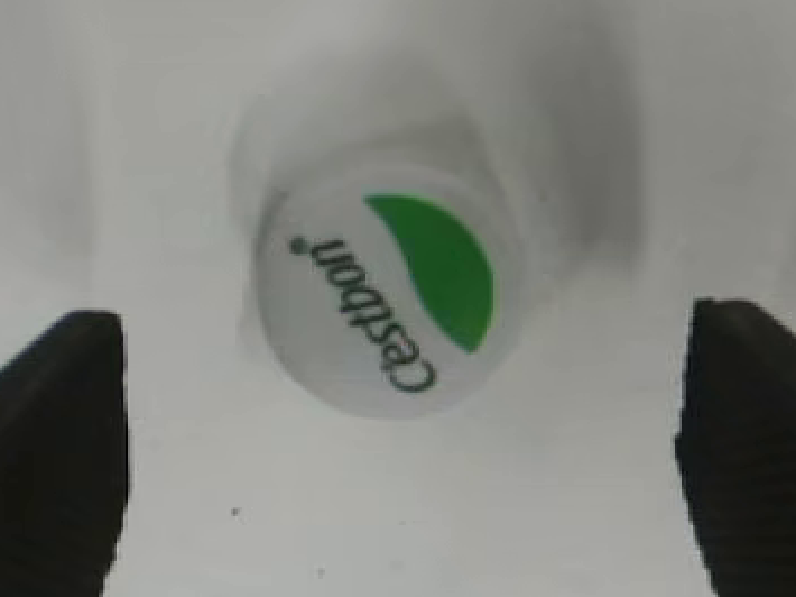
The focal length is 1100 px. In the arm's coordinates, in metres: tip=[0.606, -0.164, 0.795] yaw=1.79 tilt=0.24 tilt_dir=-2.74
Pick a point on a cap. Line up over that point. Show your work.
Cap: at (382, 270)
Going straight down, the gripper lands at: (409, 392)
Offset right in the picture ≈ -0.003 m
Offset up in the picture ≈ 0.015 m
Picture right, in the arm's axes = (cos(yaw), sin(yaw)) = (cos(1.79), sin(1.79)) = (-0.217, 0.976)
Picture up, in the arm's axes = (-sin(yaw), cos(yaw)) = (-0.976, -0.217)
Move = offset right × picture right + offset up × picture up = -0.003 × (-0.217, 0.976) + 0.015 × (-0.976, -0.217) = (-0.014, -0.006) m
Goal = tip + move = (0.606, -0.164) + (-0.014, -0.006) = (0.592, -0.170) m
Distance to move = √((-0.014)² + (-0.006)²) = 0.015 m
Lined up to begin with (within 0.02 m)? 0.015 < 0.02, so yes
